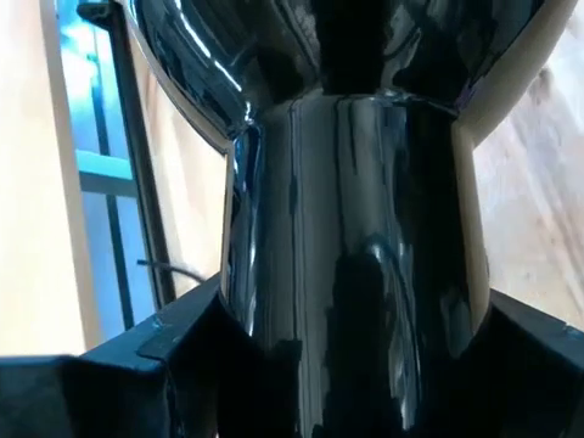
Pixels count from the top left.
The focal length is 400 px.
> Would you say the point at (18, 201) is behind the point at (572, 43), depth-wise, from the camera's view? Reply YES or NO.
YES
> Would you say the point at (511, 56) is behind the point at (18, 215), depth-wise, from the camera's view? Reply YES or NO.
NO
> What distance is the point at (242, 256) from the camera at in cm? Just the number.
8.1
